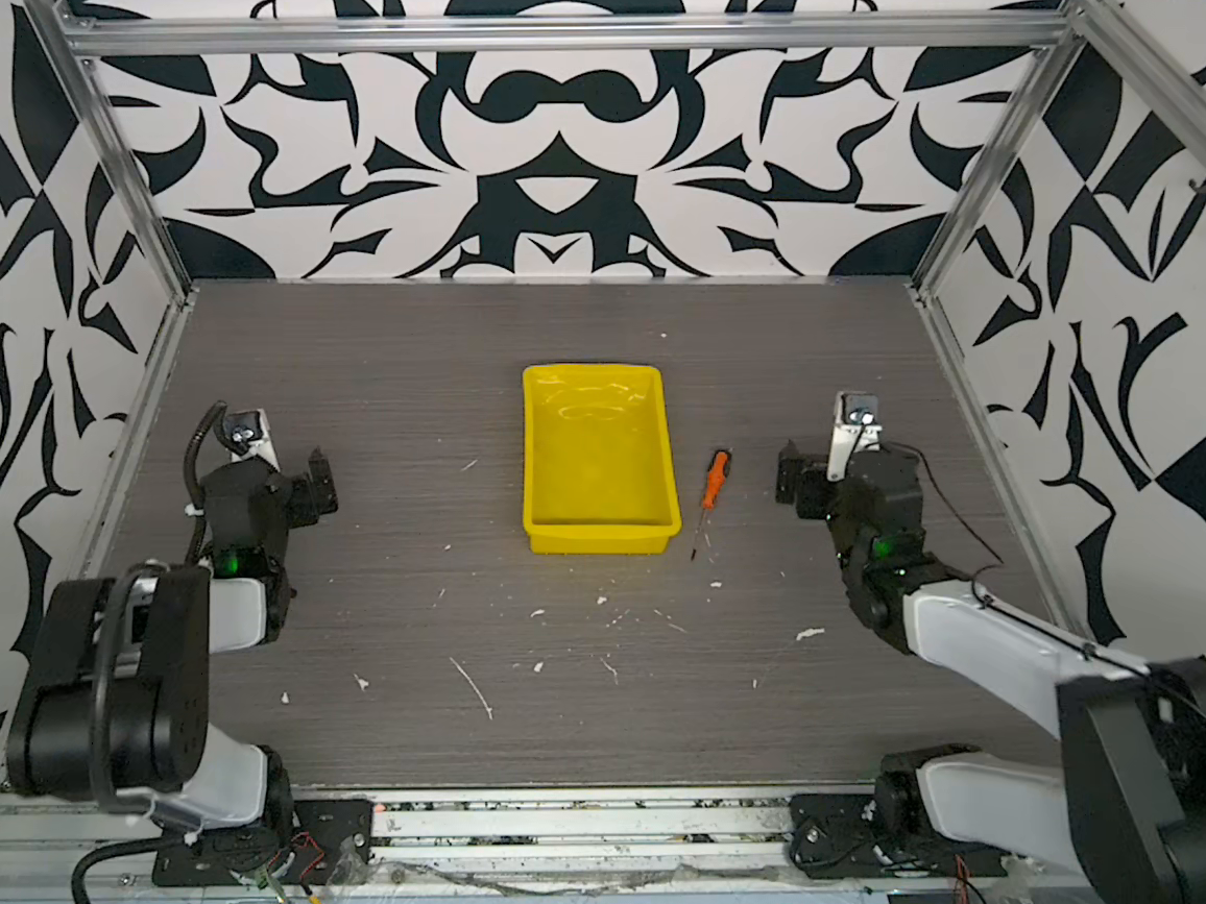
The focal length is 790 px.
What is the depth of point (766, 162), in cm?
113.4
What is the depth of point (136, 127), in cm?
106.4
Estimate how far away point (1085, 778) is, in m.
0.450
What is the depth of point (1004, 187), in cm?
110.7
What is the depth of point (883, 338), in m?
1.198
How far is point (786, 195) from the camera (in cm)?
115.4
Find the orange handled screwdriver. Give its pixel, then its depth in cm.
(718, 468), 100.1 cm
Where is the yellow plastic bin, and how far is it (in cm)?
(597, 455), 104.5 cm
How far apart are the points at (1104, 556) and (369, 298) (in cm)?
102.9
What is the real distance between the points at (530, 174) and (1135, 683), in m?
0.882
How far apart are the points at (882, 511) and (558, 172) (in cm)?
65.6
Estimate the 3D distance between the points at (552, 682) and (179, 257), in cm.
85.6
